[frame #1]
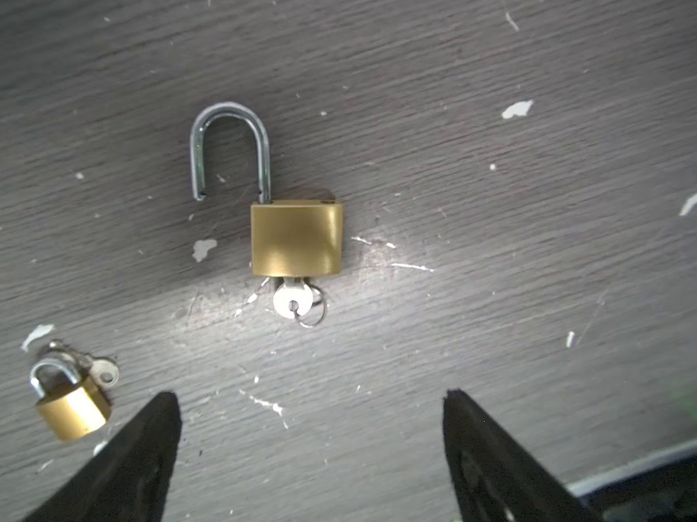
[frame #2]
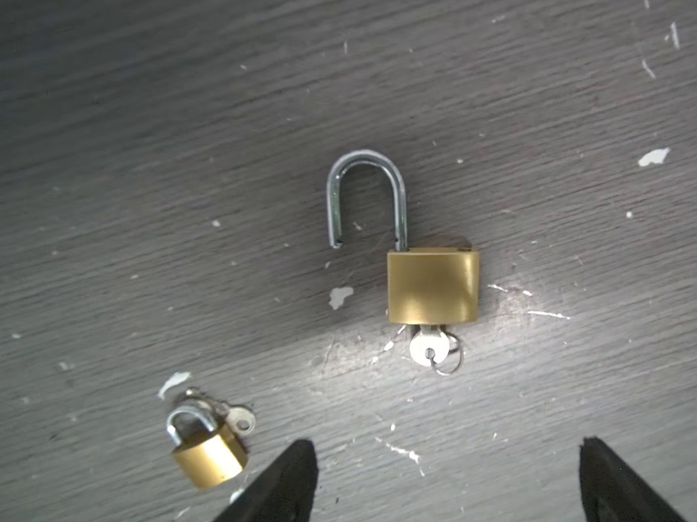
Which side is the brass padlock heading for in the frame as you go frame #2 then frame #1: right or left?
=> left
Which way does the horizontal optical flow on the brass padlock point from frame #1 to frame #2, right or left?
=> right
